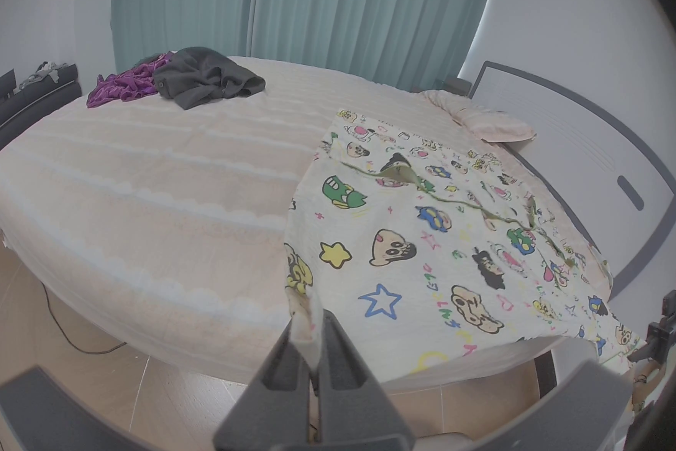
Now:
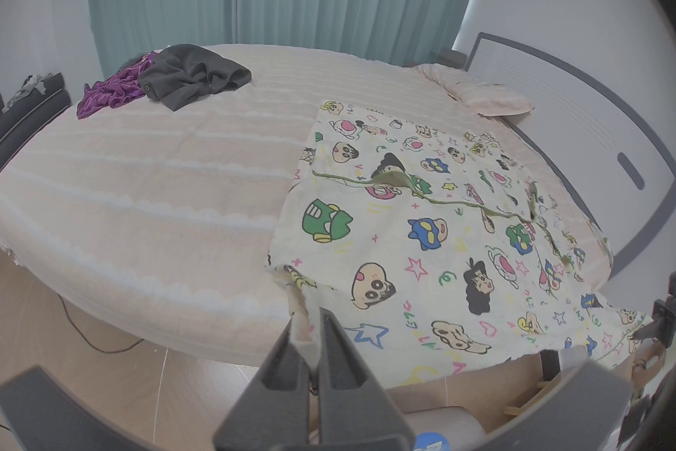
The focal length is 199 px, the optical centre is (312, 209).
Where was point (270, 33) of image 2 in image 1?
[283, 50]
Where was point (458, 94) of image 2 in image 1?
[462, 119]
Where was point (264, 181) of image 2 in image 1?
[274, 182]
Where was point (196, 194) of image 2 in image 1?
[201, 188]
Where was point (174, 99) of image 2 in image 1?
[187, 98]
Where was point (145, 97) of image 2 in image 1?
[158, 94]
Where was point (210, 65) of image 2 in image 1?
[226, 70]
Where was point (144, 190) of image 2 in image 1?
[146, 179]
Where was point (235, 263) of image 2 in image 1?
[237, 262]
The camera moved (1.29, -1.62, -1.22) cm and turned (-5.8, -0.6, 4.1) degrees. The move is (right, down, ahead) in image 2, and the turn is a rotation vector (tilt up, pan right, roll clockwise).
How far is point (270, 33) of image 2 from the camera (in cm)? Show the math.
Same point in image 1: (283, 50)
Lens distortion: too large to triangulate
Depth ≈ 115.4 cm
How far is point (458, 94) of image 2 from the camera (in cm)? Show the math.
Same point in image 1: (462, 119)
Lens distortion: too large to triangulate
Depth ≈ 69.8 cm
